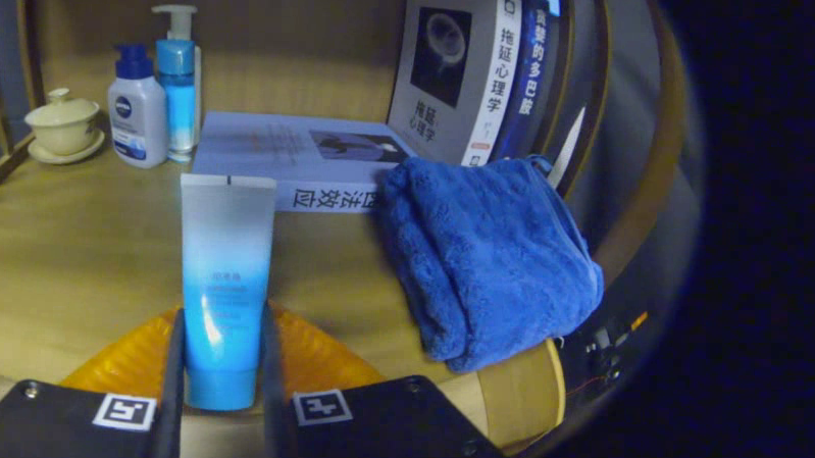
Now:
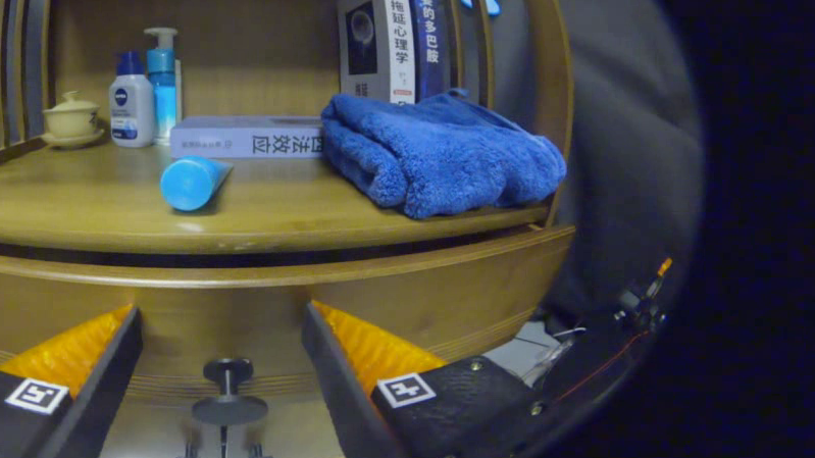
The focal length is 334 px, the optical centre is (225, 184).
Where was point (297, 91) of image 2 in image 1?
[343, 89]
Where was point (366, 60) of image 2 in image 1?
[442, 82]
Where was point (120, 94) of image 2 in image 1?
[123, 104]
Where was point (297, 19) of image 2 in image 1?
[355, 0]
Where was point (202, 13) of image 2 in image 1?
out of view
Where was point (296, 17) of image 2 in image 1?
out of view
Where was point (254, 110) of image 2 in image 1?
[288, 110]
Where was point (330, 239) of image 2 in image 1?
hidden
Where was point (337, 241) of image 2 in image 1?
hidden
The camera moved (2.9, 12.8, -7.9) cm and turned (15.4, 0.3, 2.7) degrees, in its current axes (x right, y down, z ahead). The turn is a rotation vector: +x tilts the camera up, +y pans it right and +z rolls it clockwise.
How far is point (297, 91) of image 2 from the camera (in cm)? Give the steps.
In image 1: (343, 89)
Lens distortion: too large to triangulate
Depth by eye ≈ 47.9 cm
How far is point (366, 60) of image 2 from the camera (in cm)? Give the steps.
In image 1: (442, 82)
Lens distortion: too large to triangulate
Depth by eye ≈ 36.5 cm
